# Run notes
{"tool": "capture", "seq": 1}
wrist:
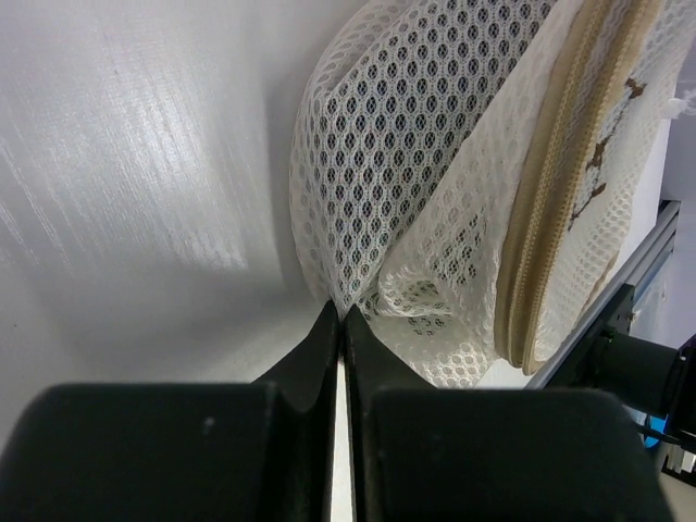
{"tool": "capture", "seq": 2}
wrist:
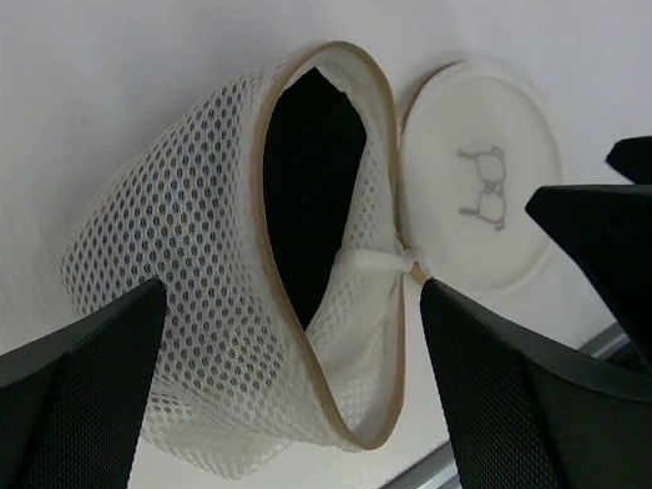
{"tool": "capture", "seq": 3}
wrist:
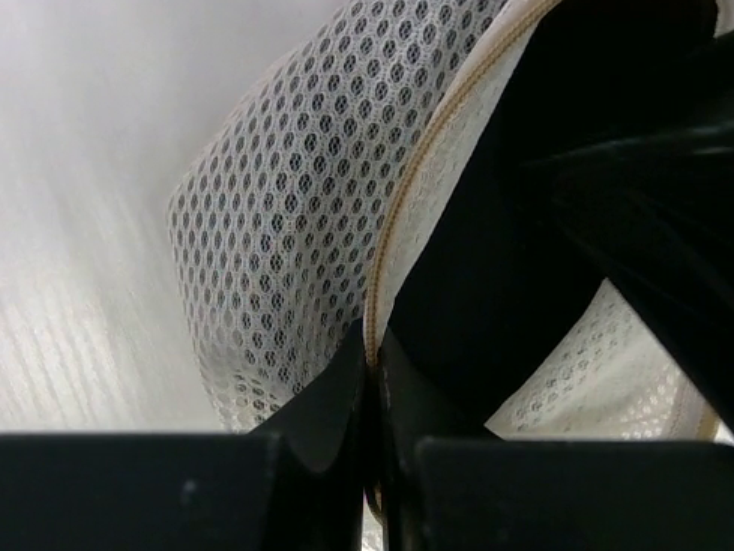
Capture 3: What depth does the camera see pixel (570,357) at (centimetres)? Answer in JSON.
{"result_cm": 18.5}
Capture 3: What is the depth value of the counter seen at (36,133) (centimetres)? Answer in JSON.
{"result_cm": 16.6}
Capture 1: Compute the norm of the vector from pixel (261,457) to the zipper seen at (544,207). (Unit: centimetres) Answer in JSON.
{"result_cm": 9.6}
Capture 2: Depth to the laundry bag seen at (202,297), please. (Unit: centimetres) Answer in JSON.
{"result_cm": 16.8}
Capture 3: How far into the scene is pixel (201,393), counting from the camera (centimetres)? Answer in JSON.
{"result_cm": 18.7}
